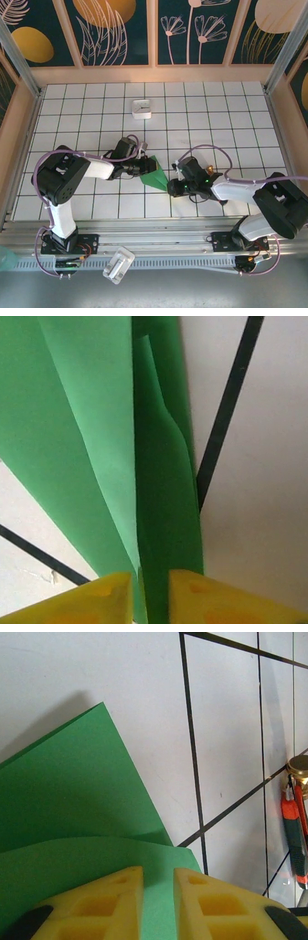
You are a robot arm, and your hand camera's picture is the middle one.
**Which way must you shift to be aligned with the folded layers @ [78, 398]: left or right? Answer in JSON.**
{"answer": "left"}

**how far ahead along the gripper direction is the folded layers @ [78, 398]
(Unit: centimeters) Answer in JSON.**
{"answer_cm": 3.6}

